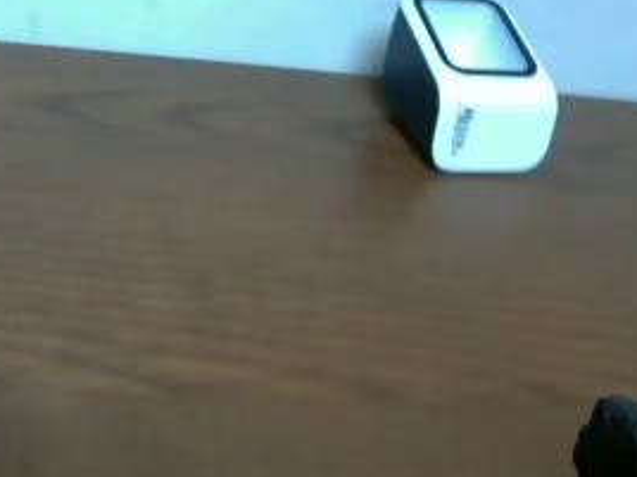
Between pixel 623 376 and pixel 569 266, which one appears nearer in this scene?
pixel 623 376

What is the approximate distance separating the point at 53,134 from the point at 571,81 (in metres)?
0.451

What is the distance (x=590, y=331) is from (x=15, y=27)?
1.472 feet

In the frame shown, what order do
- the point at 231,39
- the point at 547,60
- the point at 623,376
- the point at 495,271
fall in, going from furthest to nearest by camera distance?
the point at 547,60, the point at 231,39, the point at 495,271, the point at 623,376

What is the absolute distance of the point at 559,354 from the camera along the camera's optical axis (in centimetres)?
40.2

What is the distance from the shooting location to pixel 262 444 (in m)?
0.315

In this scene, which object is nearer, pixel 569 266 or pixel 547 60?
pixel 569 266

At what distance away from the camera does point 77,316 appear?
0.347 m

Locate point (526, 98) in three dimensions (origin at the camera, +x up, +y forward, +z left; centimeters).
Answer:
(9.1, 51.2, -13.0)

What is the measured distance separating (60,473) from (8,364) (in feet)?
0.194

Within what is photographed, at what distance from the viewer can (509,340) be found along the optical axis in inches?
15.84

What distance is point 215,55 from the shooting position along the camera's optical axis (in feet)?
2.005

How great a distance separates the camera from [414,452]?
0.332 meters

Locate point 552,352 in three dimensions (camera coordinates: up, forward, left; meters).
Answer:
(-0.054, 0.403, -0.111)

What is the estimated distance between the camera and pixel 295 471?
310 mm

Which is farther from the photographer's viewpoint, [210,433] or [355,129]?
[355,129]

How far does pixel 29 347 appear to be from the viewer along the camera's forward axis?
12.83 inches

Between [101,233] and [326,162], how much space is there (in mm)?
170

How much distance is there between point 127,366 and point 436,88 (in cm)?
27.4

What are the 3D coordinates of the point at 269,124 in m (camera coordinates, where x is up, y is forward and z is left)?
(0.080, 0.538, 0.035)

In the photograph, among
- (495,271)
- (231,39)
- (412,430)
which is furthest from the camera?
(231,39)

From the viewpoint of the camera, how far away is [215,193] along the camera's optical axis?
1.488ft

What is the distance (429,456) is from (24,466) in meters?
0.160
